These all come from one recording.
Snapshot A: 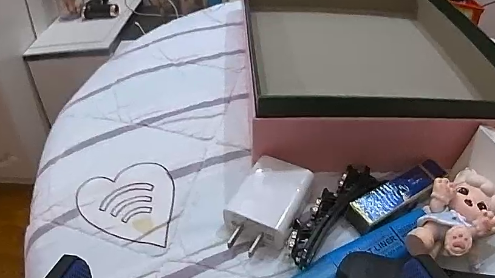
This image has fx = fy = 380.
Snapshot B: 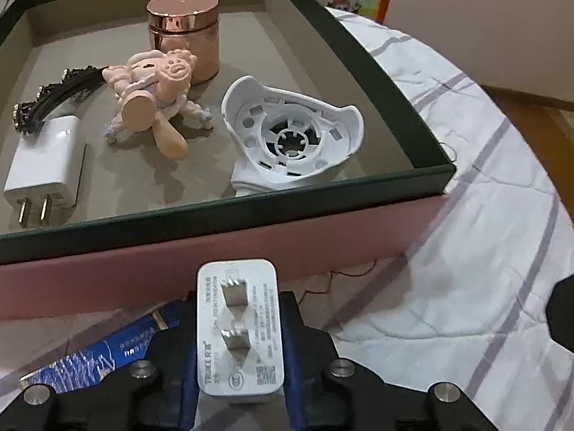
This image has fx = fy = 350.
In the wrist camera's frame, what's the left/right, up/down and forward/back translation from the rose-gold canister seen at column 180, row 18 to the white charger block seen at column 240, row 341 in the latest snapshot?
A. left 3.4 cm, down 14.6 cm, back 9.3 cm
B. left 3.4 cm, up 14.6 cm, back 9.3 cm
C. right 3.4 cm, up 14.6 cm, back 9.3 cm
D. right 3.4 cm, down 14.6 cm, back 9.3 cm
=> D.
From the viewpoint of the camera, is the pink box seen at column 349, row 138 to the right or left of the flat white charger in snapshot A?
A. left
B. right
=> B.
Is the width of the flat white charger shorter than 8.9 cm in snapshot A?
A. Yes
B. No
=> A.
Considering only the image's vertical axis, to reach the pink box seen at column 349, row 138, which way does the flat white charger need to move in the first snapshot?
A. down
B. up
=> B.
